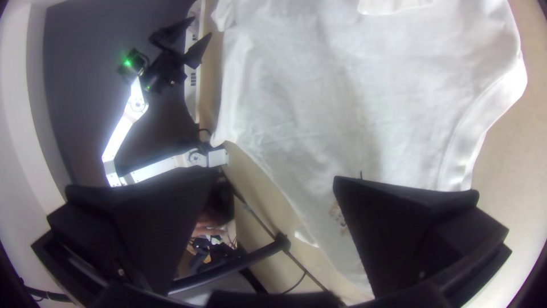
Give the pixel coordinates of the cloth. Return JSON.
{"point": [308, 91]}
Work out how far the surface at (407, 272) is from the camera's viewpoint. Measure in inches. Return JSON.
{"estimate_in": 1.7}
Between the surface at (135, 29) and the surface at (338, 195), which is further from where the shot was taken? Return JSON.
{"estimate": "surface at (135, 29)"}
